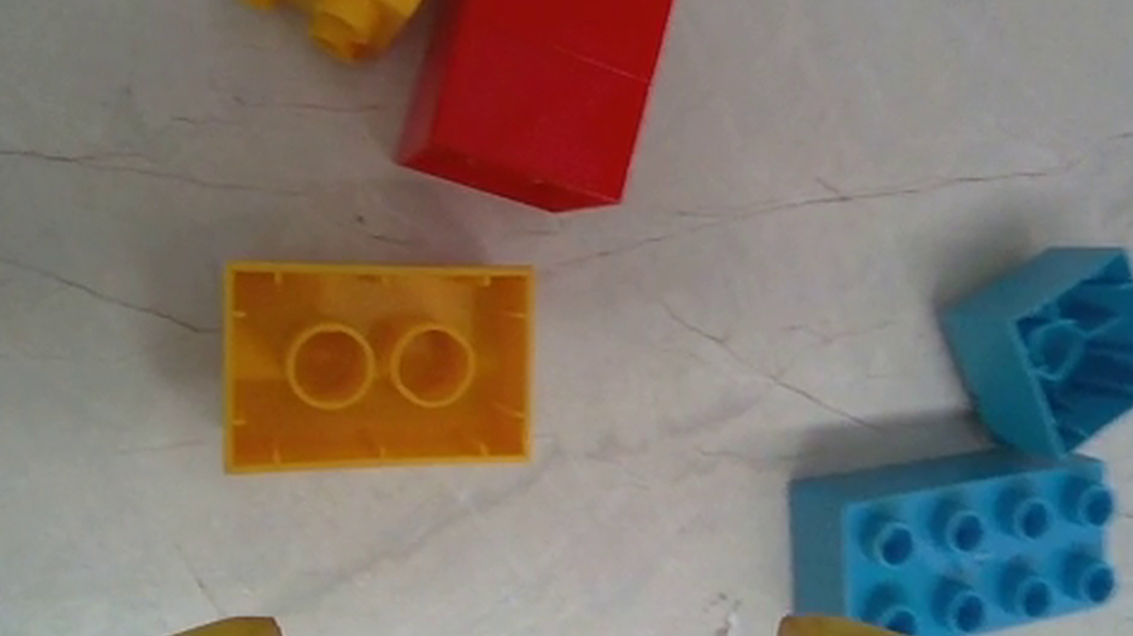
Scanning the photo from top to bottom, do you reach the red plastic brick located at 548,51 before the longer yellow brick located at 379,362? Yes.
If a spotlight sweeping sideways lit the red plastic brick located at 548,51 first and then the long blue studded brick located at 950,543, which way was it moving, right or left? Right.
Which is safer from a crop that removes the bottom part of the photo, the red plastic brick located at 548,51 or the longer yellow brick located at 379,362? The red plastic brick.
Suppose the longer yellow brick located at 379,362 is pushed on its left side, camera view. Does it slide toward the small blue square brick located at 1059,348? Yes.
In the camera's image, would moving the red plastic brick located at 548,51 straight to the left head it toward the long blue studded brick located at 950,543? No.
